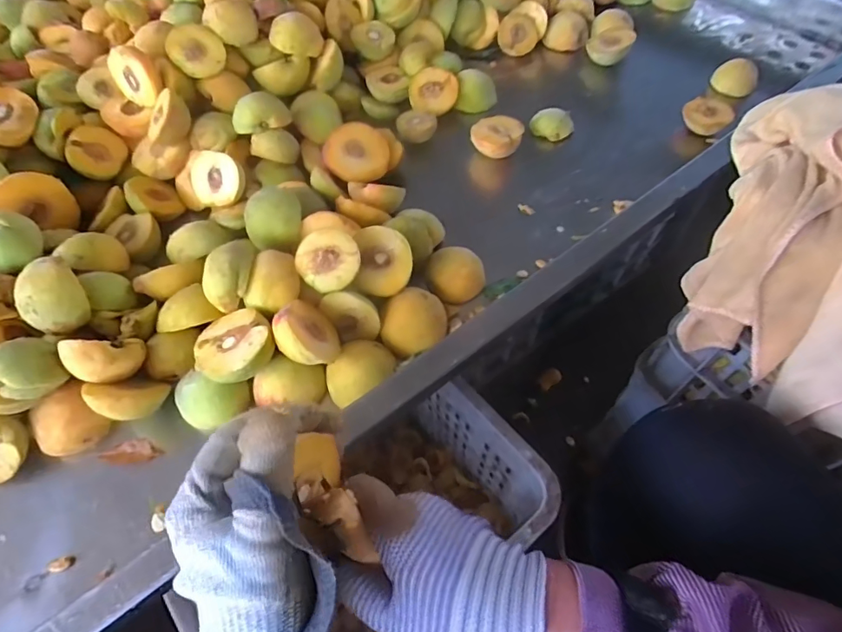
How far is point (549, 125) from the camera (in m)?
0.599
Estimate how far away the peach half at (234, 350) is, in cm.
41.1
